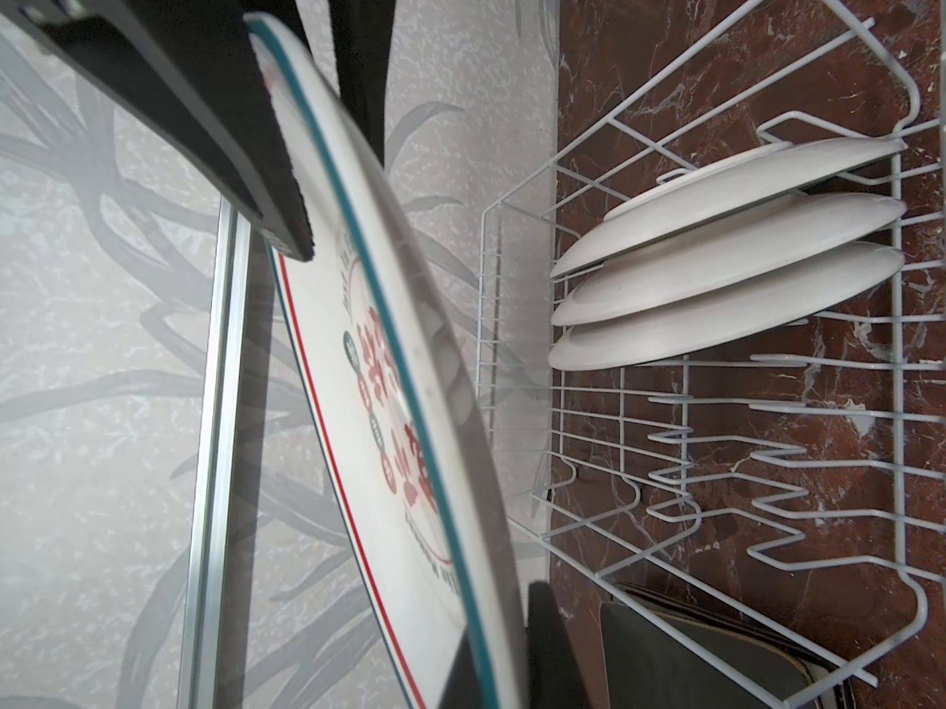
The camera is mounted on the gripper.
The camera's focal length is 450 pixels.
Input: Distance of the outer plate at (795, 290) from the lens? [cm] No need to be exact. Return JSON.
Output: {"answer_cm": 18}
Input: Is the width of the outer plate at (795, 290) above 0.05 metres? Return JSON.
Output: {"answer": false}
